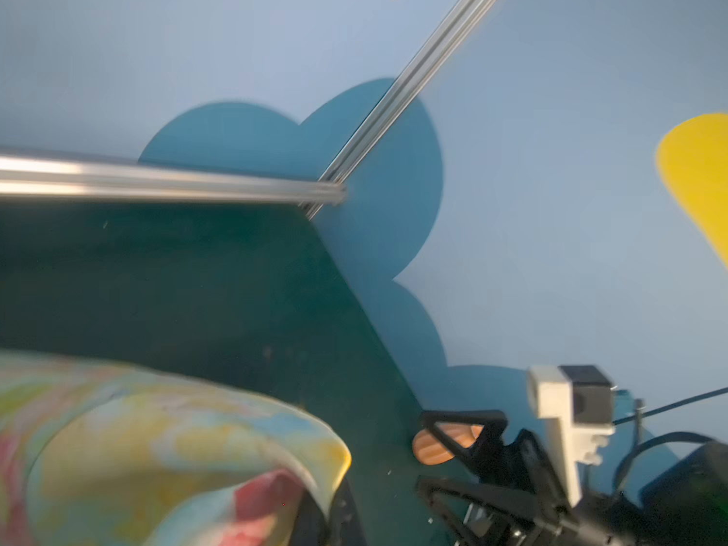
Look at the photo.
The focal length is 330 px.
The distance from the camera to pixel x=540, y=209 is 21.6 inches.
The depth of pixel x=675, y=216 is 18.8 inches.
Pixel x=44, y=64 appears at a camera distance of 10.0 inches.
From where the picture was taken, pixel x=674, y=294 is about 19.4 inches away.
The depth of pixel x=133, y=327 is 14.1 inches.
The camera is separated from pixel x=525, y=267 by 22.8 inches.
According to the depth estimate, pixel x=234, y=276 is 19.6 inches from the camera.
